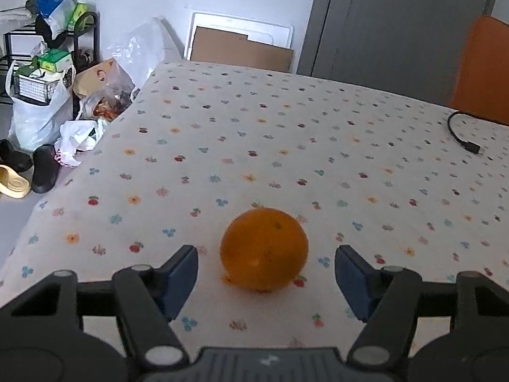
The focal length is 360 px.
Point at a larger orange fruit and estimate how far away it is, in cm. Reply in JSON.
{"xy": [265, 246], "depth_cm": 15.5}
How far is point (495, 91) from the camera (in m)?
0.598
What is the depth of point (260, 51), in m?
1.508
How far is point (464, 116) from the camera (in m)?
0.447
